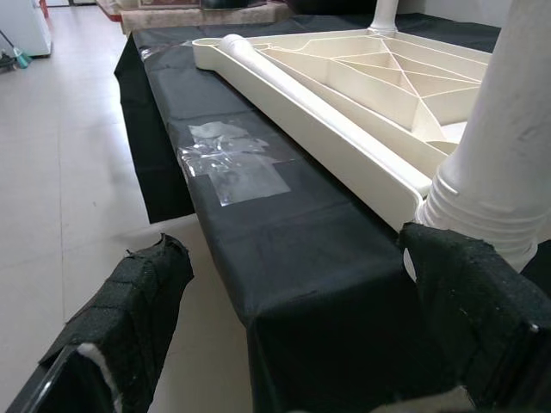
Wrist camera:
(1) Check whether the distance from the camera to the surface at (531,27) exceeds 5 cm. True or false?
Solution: true
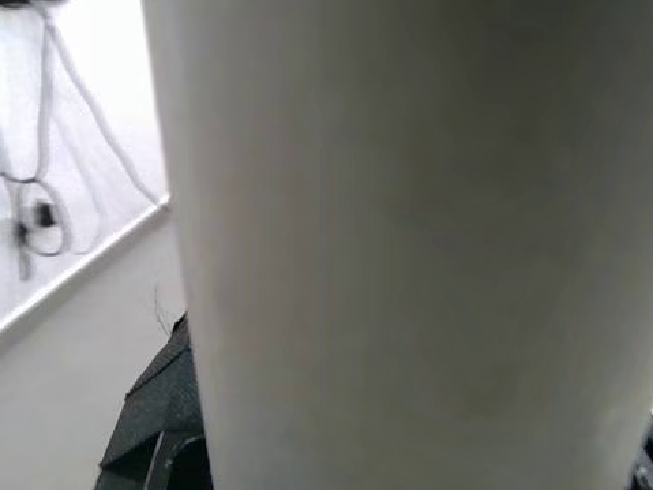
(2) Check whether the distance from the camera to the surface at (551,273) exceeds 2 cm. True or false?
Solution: true
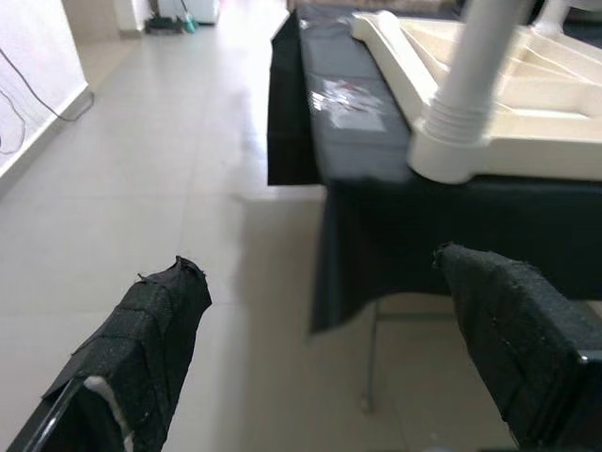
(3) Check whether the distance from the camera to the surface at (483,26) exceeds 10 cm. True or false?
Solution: true
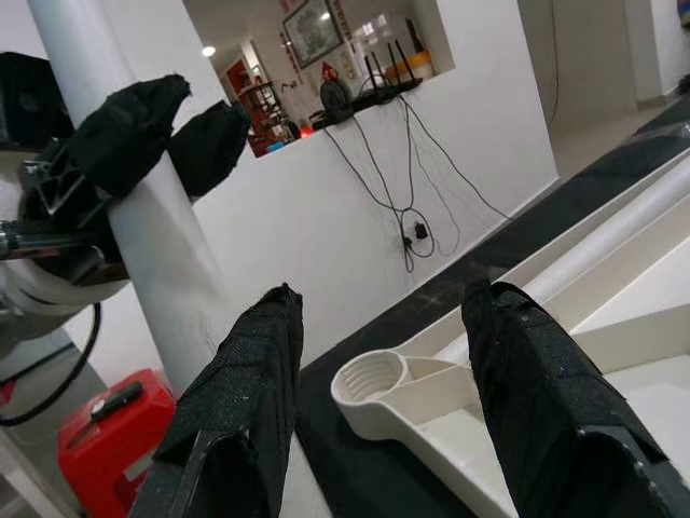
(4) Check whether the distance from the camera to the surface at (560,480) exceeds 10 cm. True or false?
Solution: false
